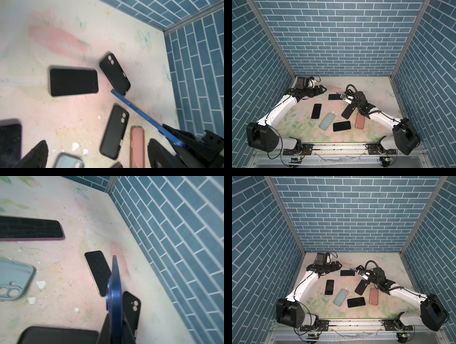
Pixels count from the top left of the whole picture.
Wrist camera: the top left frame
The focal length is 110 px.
The black case seen at (115, 73) lies ahead of the gripper tips, along the gripper axis, by 31.8cm.
To center on the black case seen at (115, 73), the arm must translate right.
